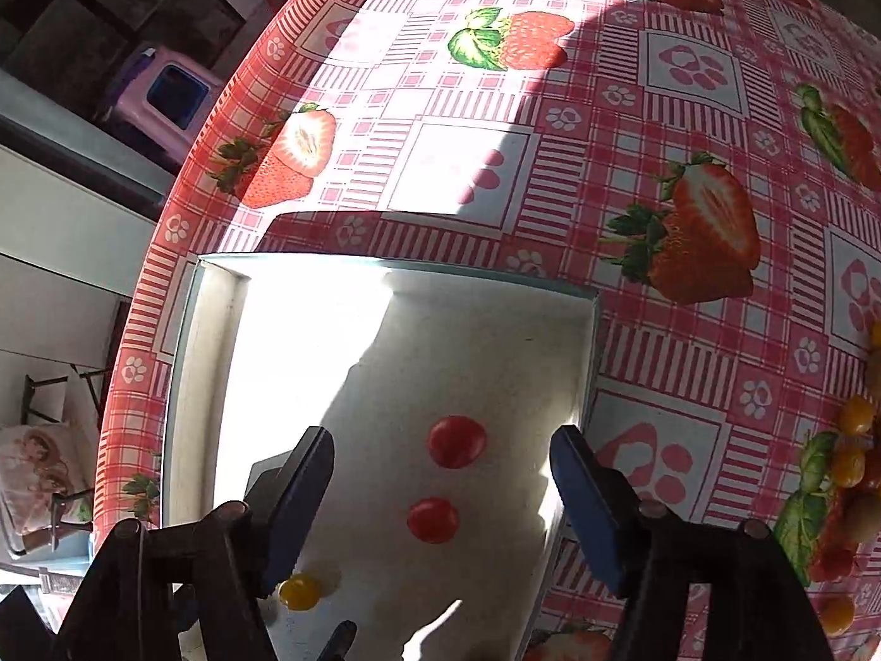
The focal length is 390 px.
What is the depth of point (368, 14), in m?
0.241
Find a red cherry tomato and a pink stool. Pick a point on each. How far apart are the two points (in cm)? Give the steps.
Red cherry tomato: pixel (455, 442), depth ~ 15.2 cm
Pink stool: pixel (164, 94), depth ~ 86.7 cm
Offset in the image plane ~ 125.5 cm
Depth offset = 86.7 - 15.2 = 71.5 cm
Straight-line distance = sqrt(offset in the image plane**2 + depth offset**2) = sqrt(125.5**2 + 71.5**2) = 144.4 cm
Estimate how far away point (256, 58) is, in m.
0.197
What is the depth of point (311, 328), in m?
0.198
